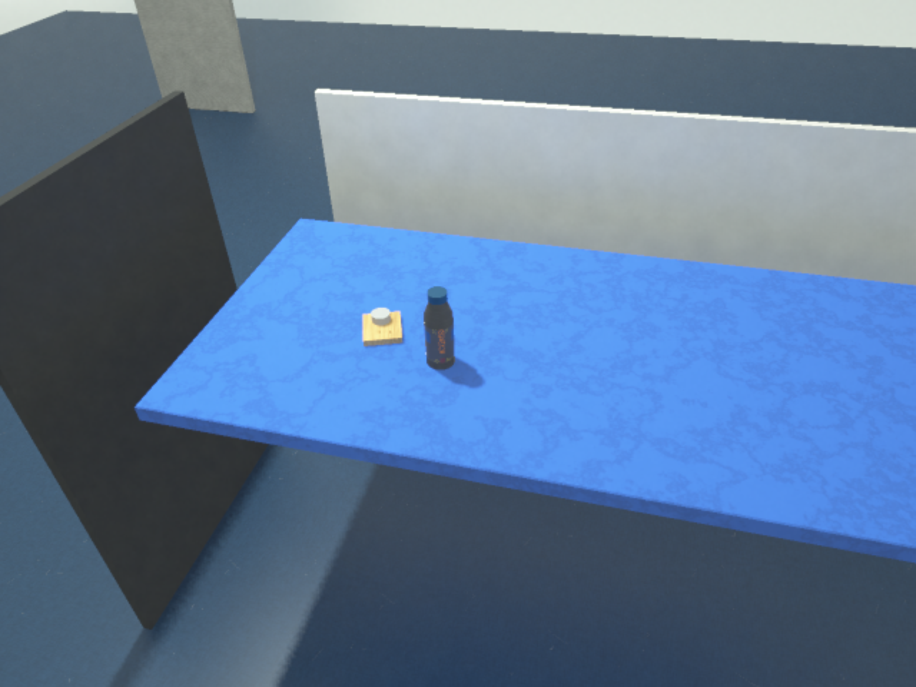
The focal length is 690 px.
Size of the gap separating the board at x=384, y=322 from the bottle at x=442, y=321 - 56 millimeters
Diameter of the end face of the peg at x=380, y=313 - 32 millimeters
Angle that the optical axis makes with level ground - 39°
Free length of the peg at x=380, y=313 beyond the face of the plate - 14 millimeters
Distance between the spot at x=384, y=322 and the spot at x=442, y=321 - 164 millimeters
